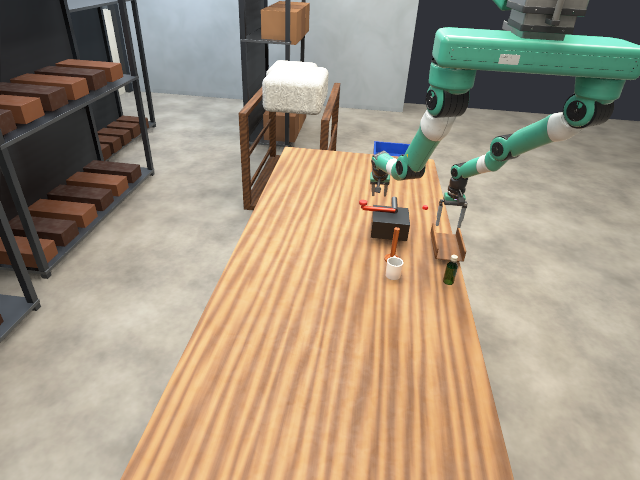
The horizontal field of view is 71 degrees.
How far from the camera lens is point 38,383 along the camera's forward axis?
7.566ft

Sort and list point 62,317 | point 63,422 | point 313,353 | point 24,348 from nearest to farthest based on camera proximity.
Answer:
point 313,353 < point 63,422 < point 24,348 < point 62,317

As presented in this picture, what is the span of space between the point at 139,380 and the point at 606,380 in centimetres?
254.0

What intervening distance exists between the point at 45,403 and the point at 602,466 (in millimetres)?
2665

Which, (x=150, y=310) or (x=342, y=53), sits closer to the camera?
(x=150, y=310)

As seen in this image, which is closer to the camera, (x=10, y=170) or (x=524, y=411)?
(x=524, y=411)

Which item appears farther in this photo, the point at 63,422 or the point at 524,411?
the point at 524,411

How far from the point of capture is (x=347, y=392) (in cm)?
137.8

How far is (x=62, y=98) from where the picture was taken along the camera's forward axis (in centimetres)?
300.1

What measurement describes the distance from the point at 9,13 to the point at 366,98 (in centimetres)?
438.6

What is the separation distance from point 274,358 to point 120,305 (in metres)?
1.74

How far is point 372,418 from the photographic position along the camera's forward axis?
51.41 inches

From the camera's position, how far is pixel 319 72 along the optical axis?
3.57m

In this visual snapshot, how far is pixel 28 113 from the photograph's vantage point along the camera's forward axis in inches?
106.74

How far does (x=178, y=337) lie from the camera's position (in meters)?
2.62

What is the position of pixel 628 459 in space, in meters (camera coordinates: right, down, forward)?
(1.443, 1.027, 2.101)

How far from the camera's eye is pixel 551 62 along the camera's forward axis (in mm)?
1145

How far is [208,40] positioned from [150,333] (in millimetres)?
4967

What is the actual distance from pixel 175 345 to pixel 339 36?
16.243ft

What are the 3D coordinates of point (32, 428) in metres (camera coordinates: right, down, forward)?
(-1.342, 0.880, 2.096)

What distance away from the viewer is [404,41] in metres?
5.99

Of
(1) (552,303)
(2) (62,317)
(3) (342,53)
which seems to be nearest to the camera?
(2) (62,317)

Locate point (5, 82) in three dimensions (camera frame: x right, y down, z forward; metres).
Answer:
(-2.127, -1.065, 3.038)
